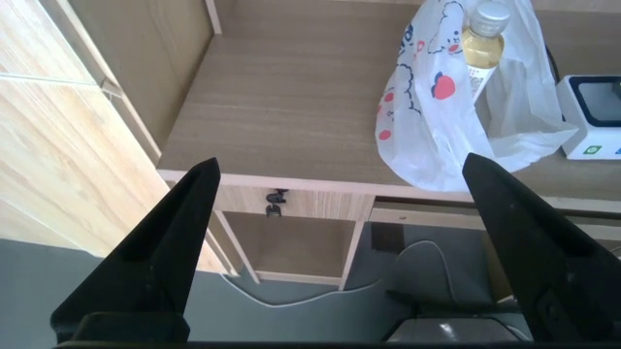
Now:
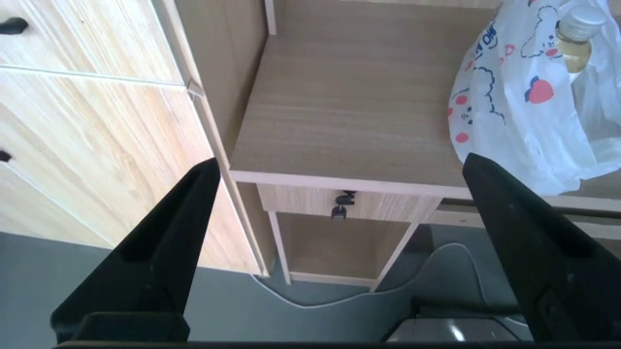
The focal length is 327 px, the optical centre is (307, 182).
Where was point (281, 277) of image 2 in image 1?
[249, 276]
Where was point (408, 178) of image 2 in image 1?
[331, 176]
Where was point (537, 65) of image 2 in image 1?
[439, 61]
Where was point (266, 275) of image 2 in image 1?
[235, 275]
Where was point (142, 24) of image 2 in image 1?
[36, 23]
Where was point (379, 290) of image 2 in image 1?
[348, 288]
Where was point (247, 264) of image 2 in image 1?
[212, 263]
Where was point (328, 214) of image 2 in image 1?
[265, 212]
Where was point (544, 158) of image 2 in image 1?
[451, 154]
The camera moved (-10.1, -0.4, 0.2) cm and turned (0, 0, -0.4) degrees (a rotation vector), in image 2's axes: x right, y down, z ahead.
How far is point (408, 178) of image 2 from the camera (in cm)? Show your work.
Match in image 1: (331, 176)
Lens distortion: small
Corrected for the turn = (331, 176) rotated by (0, 0, 0.4) degrees = (331, 176)
Parallax in x = 331 − 408 = -77 px
Pixels from centre = 331 − 307 = 24 px
Depth = (focal length × move right − pixels from centre × move ahead) ÷ parallax = (327 × (-10.1) − 24 × 0.2) ÷ (-77) = (-3302.7 − 4.8) ÷ (-77) = -3307.5 ÷ (-77) = 43.0 cm
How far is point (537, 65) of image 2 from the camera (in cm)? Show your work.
Match in image 1: (439, 61)
Lens distortion: small
Corrected for the turn = (439, 61) rotated by (0, 0, 0.4) degrees = (440, 62)
Parallax in x = 440 − 537 = -97 px
Pixels from centre = 440 − 307 = 133 px
Depth = (focal length × move right − pixels from centre × move ahead) ÷ parallax = (327 × (-10.1) − 133 × 0.2) ÷ (-97) = (-3302.7 − 26.6) ÷ (-97) = -3329.3 ÷ (-97) = 34.3 cm
